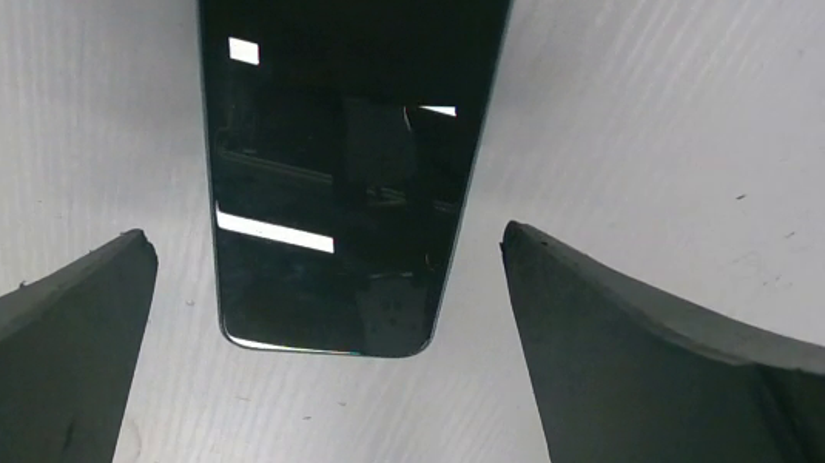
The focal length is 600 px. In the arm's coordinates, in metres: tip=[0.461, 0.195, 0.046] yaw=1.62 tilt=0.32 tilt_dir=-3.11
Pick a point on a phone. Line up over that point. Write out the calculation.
Phone: pixel (353, 10)
Spot straight below the gripper: (328, 184)
Gap right in the image ~ 0.007 m
Gap up in the image ~ 0.051 m
Image right, in the arm's axes = (cos(yaw), sin(yaw)) = (cos(1.62), sin(1.62)) = (-0.049, 0.999)
Image up, in the arm's axes = (-sin(yaw), cos(yaw)) = (-0.999, -0.049)
Move = gap right * image right + gap up * image up = 0.007 * (-0.049, 0.999) + 0.051 * (-0.999, -0.049) = (-0.051, 0.004) m
Target = tip + move = (0.461, 0.195) + (-0.051, 0.004) = (0.410, 0.199) m
Length of the move = sqrt((-0.051)**2 + 0.004**2) = 0.051 m
Already lined up (within 0.02 m)? 0.051 >= 0.02, so no
